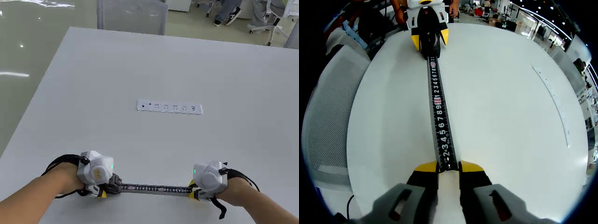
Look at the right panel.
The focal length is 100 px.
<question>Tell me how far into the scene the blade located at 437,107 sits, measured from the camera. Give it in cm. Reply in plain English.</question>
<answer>Looks like 14.0 cm.</answer>
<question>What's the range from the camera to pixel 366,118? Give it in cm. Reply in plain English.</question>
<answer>Maybe 15.3 cm.</answer>
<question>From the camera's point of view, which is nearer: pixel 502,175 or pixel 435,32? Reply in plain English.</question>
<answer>Pixel 502,175 is the nearer one.</answer>
